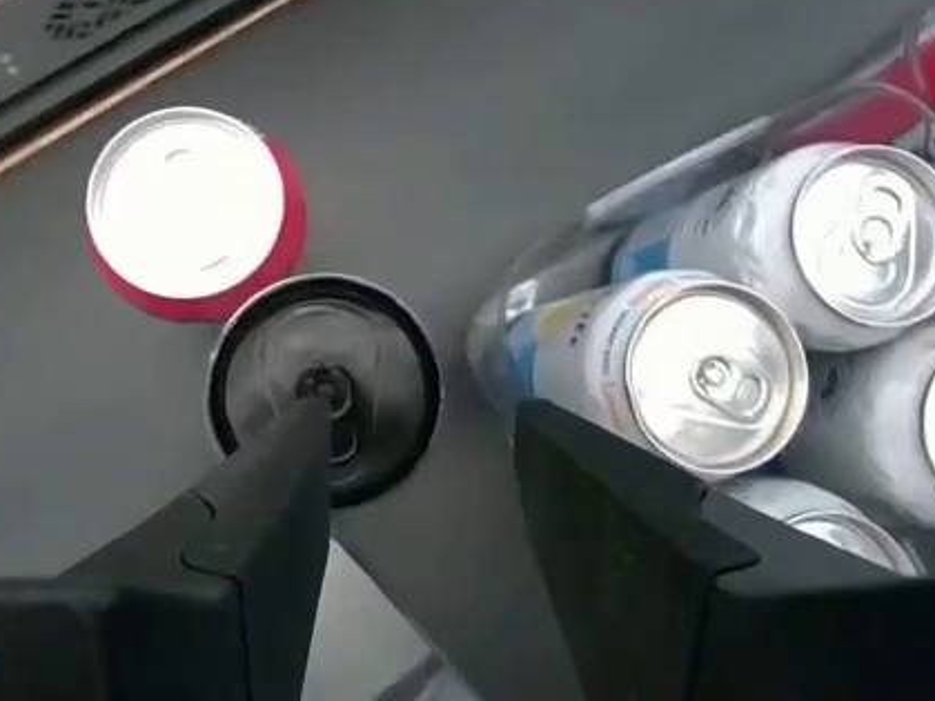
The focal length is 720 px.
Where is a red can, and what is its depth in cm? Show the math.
Position in the image: (194, 208)
Opposite edges: (87, 214), (306, 214)
Apparent span = 306 − 87 = 219 px
True span ≈ 6.1 cm
Depth = focal length × true span / apparent span = 720 × 6.1 / 219 = 20.1 cm
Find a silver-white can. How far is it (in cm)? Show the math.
Position in the image: (833, 232)
Opposite edges: (775, 304), (832, 143)
Apparent span = √((832 − 775)² + (304 − 143)²) = 171 px
True span ≈ 5.3 cm
Depth = focal length × true span / apparent span = 720 × 5.3 / 171 = 22.3 cm
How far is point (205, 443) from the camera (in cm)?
31.8
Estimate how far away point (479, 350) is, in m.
0.320
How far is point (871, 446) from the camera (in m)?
0.217
